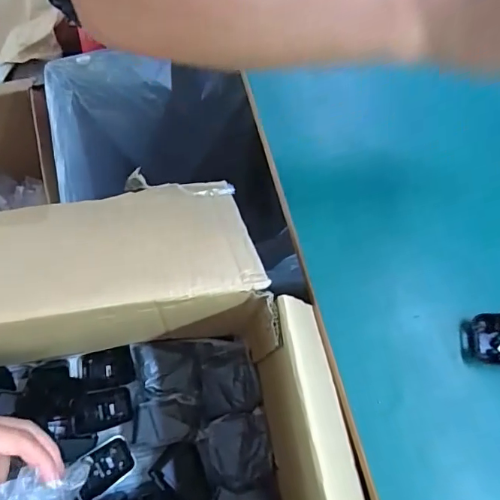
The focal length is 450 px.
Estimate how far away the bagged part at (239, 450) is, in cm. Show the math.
Edge pixels: (227, 415), (243, 491)
Actual span ≈ 8.6 cm
Span in pixels = √((243 - 227)² + (491 - 415)²) = 78 px
Distance = focal length · actual span / span in pixels = 450 · 8.6 / 78 = 49.6 cm
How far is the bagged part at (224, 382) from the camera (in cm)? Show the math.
Edge pixels: (208, 341), (208, 423)
Actual span ≈ 9.3 cm
Span in pixels = 423 - 341 = 82 px
Distance = focal length · actual span / span in pixels = 450 · 9.3 / 82 = 51.0 cm
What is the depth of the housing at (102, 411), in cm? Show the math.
Edge pixels: (71, 417), (132, 405)
Actual span ≈ 7.2 cm
Span in pixels = √((132 - 71)² + (417 - 405)²) = 62 px
Distance = focal length · actual span / span in pixels = 450 · 7.2 / 62 = 52.3 cm
